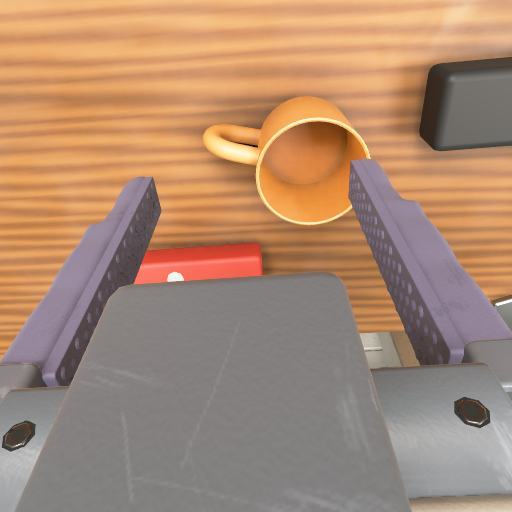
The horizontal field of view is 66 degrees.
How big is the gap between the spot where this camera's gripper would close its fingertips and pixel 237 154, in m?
0.078

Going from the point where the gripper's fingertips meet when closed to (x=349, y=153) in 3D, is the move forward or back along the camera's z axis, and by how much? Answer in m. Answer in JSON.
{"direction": "forward", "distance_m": 0.111}

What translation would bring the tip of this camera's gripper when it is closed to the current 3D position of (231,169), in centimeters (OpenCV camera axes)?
(-1.7, -3.7, 13.4)

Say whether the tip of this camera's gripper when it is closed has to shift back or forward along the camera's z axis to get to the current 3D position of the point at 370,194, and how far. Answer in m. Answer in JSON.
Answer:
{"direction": "back", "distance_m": 0.032}

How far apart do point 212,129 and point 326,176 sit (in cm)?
9.7

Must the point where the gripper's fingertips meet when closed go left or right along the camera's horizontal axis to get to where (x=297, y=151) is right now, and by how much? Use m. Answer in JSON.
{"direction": "right", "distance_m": 0.032}

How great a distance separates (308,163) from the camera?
0.956 ft

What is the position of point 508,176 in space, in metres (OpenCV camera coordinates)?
(0.196, -0.062, 0.304)

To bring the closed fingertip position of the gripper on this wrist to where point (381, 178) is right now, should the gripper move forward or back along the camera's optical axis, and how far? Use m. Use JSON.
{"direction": "back", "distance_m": 0.023}

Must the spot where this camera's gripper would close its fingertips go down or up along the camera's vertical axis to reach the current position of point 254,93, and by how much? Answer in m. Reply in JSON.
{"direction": "up", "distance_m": 0.082}

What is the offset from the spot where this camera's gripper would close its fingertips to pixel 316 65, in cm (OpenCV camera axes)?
(4.1, -9.6, 9.2)

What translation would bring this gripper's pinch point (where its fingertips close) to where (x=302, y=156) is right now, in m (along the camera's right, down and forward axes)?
(0.036, -0.044, 0.122)

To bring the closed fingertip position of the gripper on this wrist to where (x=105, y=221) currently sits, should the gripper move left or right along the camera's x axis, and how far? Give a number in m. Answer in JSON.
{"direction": "left", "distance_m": 0.049}

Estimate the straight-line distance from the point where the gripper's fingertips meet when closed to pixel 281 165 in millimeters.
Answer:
133

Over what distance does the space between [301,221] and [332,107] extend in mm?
76

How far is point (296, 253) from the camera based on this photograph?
34.7cm

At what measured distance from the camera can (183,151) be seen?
0.292m

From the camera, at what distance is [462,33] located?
247mm

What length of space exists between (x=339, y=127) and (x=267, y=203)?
0.081m

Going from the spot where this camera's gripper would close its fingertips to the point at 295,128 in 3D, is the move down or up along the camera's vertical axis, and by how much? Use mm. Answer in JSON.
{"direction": "up", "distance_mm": 60}
